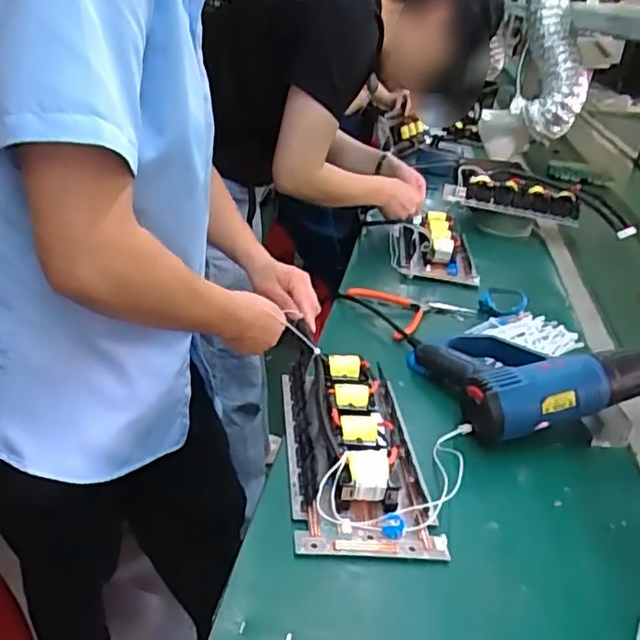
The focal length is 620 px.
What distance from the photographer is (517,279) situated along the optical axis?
1203 mm

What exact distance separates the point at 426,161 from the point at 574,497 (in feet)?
4.156

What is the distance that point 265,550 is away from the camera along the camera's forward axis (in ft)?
1.765

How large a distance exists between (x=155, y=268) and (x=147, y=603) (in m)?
1.040

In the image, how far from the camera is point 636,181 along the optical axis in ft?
8.127

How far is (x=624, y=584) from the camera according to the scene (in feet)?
1.850

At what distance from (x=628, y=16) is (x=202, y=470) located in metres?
1.340

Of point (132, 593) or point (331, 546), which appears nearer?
point (331, 546)

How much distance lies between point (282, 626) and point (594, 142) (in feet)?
8.628

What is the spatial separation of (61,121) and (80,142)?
0.018 m

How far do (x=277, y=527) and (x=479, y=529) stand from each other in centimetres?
19.8

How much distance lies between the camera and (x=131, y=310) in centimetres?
53.5

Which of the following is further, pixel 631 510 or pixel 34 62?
pixel 631 510

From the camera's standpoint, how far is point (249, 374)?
4.290 feet

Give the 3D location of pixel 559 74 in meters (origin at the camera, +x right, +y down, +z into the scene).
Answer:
(0.641, -0.659, 1.746)

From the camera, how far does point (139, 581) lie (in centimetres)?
130.3

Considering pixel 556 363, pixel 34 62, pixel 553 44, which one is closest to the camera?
pixel 34 62

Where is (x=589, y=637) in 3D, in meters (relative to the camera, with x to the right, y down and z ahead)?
(0.219, 0.260, 0.513)

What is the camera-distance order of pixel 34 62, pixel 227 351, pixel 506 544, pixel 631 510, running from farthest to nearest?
pixel 227 351
pixel 631 510
pixel 506 544
pixel 34 62

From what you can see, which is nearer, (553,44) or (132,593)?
(132,593)

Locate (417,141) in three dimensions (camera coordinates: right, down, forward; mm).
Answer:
(295, -547, 1944)

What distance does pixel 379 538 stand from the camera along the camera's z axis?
56.0 cm

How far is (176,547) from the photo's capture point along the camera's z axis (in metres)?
0.944
